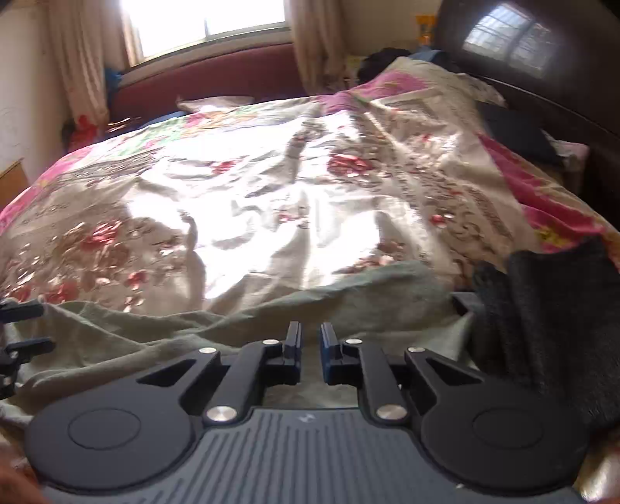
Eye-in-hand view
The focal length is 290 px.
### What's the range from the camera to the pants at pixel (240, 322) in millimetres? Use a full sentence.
From the lens, the pants at pixel (240, 322) are about 247 millimeters away.

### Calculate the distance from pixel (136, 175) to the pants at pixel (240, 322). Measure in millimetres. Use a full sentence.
A straight line from pixel (136, 175) to the pants at pixel (240, 322) would be 583 millimeters long.

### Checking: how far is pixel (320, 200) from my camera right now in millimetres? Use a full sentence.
Judging by eye, pixel (320, 200) is 447 millimeters from the camera.

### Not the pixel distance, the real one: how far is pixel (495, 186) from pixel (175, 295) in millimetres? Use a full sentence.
The Euclidean distance from pixel (495, 186) to pixel (175, 295) measures 464 millimeters.

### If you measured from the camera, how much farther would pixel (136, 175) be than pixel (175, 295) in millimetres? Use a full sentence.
Along the optical axis, pixel (136, 175) lies beyond pixel (175, 295) by 314 millimeters.

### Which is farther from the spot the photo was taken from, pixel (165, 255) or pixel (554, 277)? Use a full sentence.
Of pixel (165, 255) and pixel (554, 277), the camera is farther from pixel (165, 255).

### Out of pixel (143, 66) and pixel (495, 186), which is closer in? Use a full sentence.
Between pixel (143, 66) and pixel (495, 186), the one closer to the camera is pixel (495, 186).

